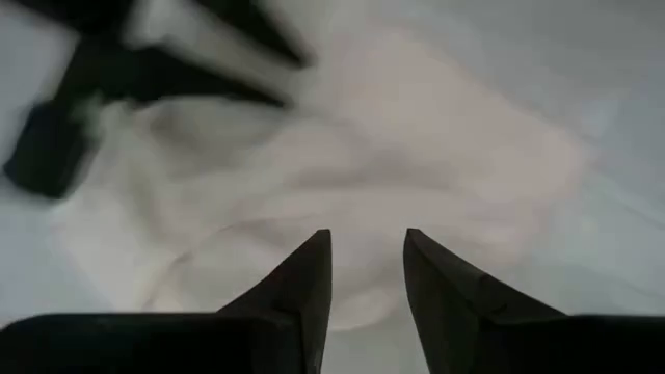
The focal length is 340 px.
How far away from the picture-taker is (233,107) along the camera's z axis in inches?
7.78

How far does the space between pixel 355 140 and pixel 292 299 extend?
0.129 meters

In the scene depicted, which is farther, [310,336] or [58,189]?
[58,189]

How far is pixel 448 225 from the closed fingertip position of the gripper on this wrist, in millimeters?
77

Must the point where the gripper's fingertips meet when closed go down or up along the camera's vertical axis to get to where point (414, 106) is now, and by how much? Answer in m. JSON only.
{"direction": "up", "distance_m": 0.061}

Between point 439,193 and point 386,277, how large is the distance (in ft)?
0.169

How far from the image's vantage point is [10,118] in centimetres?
22.7

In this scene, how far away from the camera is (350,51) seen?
0.597ft

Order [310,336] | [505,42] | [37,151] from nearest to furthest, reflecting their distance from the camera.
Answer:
[310,336] → [37,151] → [505,42]

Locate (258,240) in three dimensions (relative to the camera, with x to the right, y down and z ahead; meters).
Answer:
(-0.042, 0.029, 0.187)

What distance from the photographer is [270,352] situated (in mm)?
40

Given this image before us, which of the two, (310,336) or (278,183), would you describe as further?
(278,183)

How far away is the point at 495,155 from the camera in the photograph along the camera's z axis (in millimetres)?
167

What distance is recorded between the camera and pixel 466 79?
0.171m

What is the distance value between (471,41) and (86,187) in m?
0.244

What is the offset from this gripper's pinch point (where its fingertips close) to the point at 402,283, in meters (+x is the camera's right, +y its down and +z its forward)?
(0.025, 0.031, 0.065)

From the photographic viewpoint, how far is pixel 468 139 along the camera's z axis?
17.0 centimetres

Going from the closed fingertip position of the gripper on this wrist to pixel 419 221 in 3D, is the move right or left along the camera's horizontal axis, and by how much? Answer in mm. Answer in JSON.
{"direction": "right", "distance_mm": 34}

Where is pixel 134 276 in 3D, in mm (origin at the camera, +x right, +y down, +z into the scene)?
(-123, 55, 206)

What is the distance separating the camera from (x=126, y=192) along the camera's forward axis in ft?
0.679

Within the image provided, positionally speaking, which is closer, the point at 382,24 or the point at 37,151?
the point at 37,151

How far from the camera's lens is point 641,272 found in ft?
0.493

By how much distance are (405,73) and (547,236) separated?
107mm

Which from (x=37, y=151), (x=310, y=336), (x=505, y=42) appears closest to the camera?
(x=310, y=336)

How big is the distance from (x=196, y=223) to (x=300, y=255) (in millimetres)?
132

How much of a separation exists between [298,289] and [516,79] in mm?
158

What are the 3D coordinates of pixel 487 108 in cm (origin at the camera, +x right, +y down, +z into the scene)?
(7.8, -4.0, 16.9)
